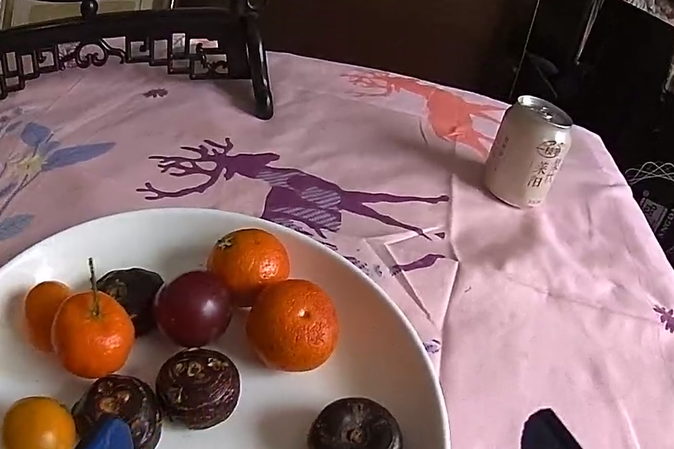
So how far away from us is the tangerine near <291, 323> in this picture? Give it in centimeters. 22.0cm
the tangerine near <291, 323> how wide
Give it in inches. 1.7in
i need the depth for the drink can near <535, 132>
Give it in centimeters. 35.2cm
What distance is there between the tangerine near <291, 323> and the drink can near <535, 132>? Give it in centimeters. 27.0cm
